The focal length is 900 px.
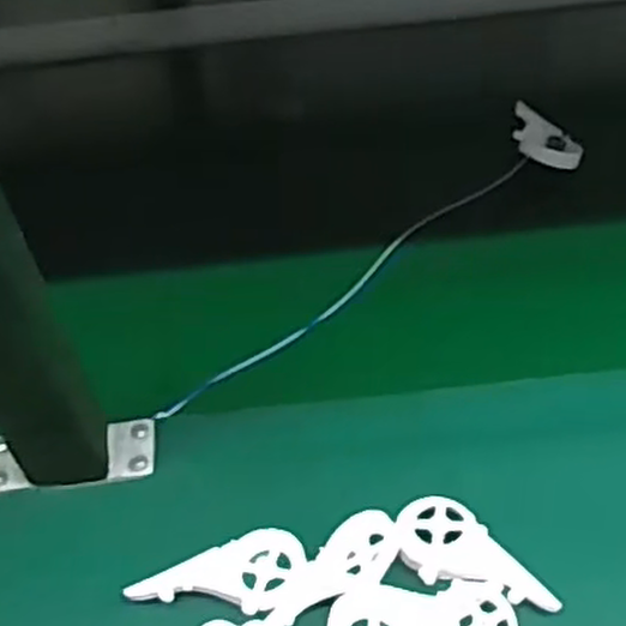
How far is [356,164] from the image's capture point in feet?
4.669

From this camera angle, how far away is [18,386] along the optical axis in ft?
1.515

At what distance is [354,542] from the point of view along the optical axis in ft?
1.550

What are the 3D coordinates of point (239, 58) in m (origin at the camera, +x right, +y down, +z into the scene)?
(-0.101, -0.342, 1.344)

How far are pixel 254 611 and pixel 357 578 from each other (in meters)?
0.056

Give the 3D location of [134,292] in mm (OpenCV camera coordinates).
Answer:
(-107, -9, 555)

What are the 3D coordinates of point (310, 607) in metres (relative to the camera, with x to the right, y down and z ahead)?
(-0.002, 0.153, 0.447)

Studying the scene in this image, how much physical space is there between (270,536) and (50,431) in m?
0.132

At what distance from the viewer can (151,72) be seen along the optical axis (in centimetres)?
130.6

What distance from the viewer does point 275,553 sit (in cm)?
47.8

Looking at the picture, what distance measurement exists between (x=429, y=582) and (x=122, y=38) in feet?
2.626

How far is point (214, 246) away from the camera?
140.3cm

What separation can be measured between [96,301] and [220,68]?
87.9cm

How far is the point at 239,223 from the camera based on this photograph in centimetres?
141.3

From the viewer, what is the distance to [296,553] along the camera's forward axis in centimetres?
47.7

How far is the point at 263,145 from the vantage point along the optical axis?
54.57 inches
